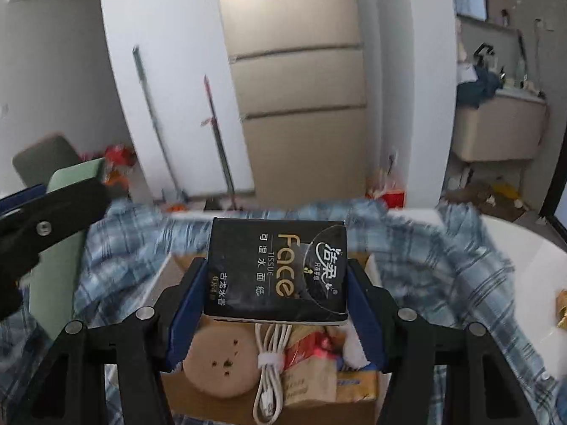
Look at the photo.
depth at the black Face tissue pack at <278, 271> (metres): 0.108
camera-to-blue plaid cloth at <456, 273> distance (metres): 0.219
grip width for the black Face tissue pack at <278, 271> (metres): 0.061
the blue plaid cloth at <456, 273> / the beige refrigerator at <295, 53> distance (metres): 0.900
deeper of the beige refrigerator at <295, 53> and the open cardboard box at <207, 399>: beige refrigerator
